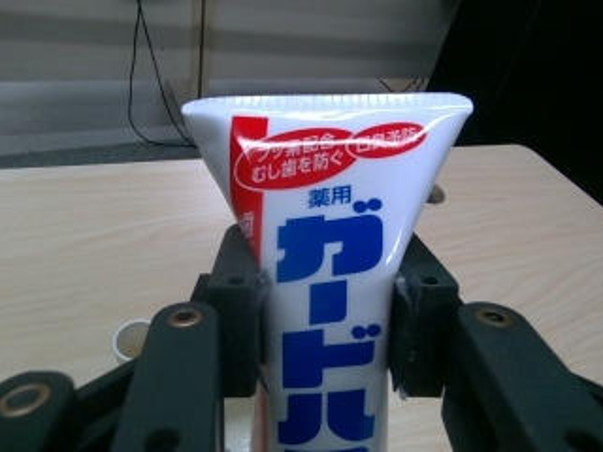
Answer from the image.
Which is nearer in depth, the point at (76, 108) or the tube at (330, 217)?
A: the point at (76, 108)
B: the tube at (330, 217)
B
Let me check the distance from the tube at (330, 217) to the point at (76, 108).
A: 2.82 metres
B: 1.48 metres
B
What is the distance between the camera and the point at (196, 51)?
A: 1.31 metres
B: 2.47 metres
A
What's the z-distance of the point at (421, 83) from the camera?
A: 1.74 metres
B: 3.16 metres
A
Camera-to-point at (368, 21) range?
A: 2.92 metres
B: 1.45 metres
B
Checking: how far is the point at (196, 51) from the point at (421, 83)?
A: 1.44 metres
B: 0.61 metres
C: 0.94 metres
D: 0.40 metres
C
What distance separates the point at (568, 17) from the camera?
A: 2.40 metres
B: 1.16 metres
B
